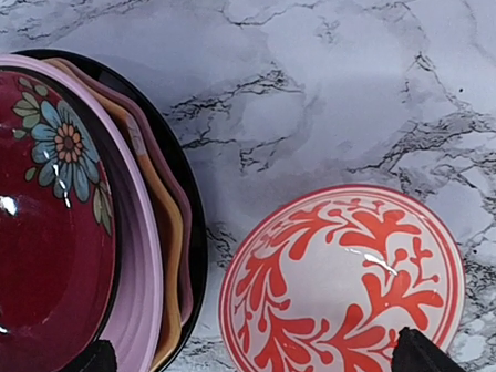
The floral red plate at pixel (351, 265) stays where it is. Does the bowl at pixel (132, 327) need to be moved left or right to reach it?
[1] right
[2] left
[1]

moving the gripper 4.2 cm forward: do the fingertips end up past the floral red plate at pixel (351, 265)?
[1] Yes
[2] No
[2]

in the picture, is the floral red plate at pixel (351, 265) down or up relative to the bowl at pixel (132, 327)?
[1] up
[2] down
[1]

